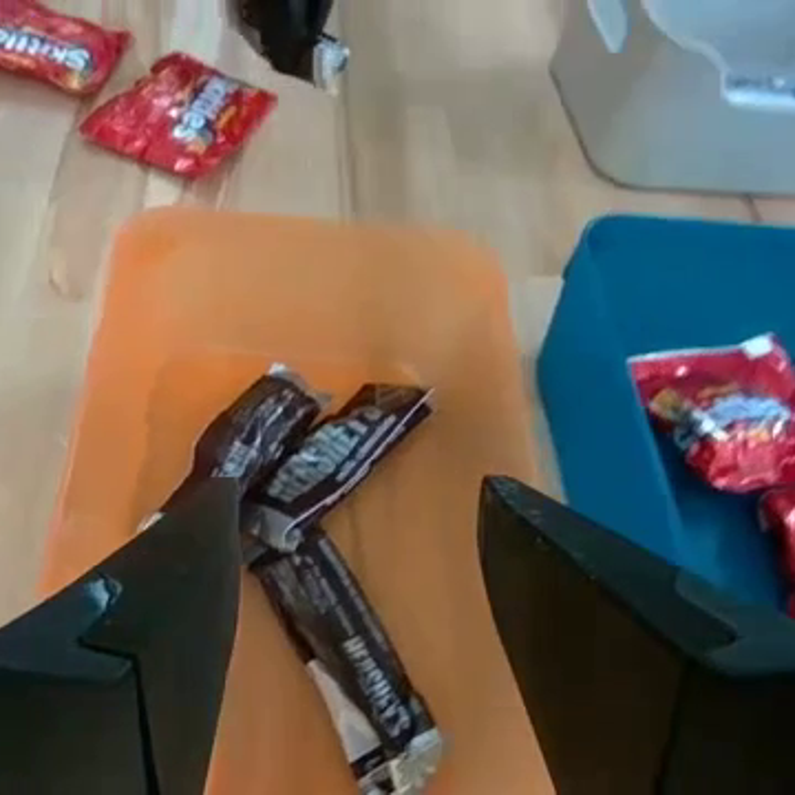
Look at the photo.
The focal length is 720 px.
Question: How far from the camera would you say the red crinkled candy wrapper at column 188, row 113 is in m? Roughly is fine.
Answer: 0.36 meters.

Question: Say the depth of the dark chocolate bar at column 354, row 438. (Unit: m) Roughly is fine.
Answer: 0.25 meters.

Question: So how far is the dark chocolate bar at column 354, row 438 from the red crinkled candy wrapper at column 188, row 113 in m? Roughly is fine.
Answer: 0.20 meters.

